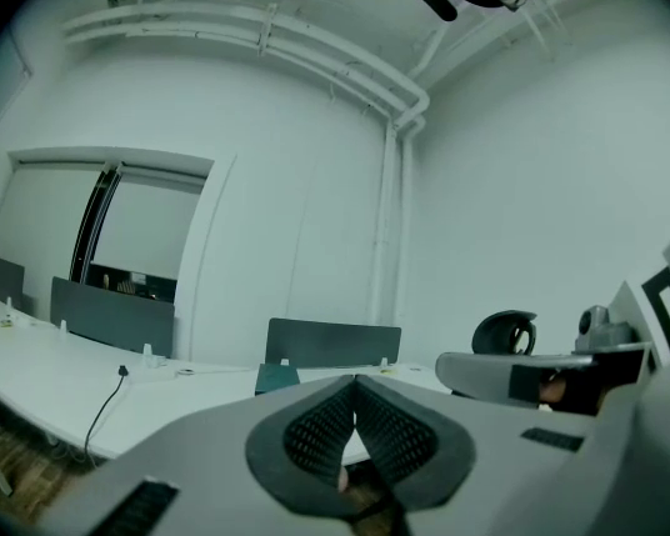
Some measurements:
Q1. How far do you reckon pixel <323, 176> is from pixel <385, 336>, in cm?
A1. 109.0 cm

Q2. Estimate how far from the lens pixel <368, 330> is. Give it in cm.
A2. 103.0 cm

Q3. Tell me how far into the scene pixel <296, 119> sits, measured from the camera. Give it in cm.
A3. 115.3 cm

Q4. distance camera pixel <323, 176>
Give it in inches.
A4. 46.4 in

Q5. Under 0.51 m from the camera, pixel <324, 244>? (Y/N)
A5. N

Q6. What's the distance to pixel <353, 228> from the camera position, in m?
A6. 1.225 m

